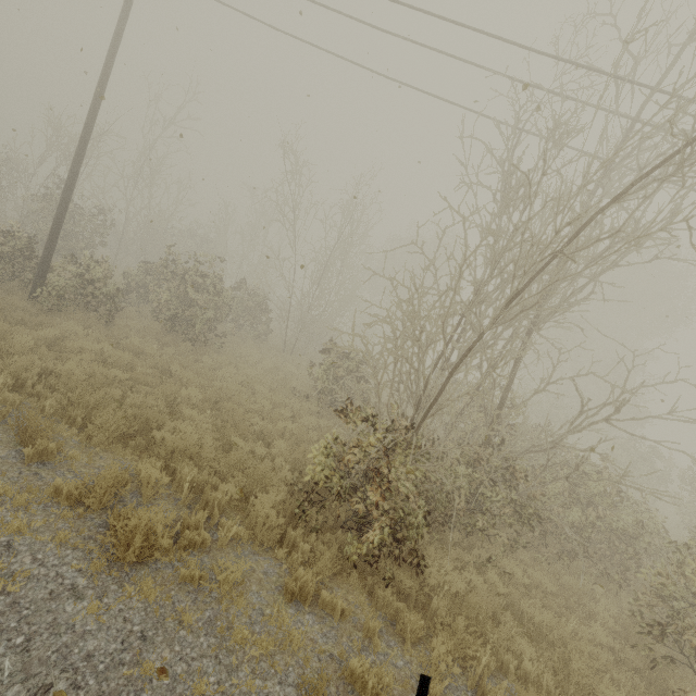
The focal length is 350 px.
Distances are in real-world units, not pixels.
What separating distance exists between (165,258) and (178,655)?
14440 mm

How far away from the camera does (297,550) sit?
5773 mm

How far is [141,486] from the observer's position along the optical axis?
5.69 meters

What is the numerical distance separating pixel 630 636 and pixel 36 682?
9634 millimetres

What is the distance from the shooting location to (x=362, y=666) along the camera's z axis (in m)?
4.28

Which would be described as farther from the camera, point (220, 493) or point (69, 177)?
point (69, 177)

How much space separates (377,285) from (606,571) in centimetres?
3096

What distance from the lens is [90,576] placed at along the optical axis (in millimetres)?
4156

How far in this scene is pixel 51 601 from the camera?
3.75m

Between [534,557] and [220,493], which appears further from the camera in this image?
[534,557]

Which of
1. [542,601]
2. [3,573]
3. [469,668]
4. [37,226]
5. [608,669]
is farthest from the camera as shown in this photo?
[37,226]

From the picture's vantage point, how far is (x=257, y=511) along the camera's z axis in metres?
5.86

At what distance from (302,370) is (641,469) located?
18.6 meters

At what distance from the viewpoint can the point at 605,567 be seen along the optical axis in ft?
28.1

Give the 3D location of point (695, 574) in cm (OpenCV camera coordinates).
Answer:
(635, 414, 636)

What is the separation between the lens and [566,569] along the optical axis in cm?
857

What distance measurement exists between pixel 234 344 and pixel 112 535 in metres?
13.0

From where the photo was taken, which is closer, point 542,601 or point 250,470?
point 250,470

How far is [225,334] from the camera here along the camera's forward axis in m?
16.1

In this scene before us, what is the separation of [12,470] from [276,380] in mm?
8807

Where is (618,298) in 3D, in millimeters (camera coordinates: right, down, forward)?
(20433, -3741, 26312)

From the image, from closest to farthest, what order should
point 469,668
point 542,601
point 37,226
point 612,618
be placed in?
point 469,668, point 542,601, point 612,618, point 37,226

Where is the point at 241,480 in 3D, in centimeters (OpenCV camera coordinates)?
(-204, 254, 669)
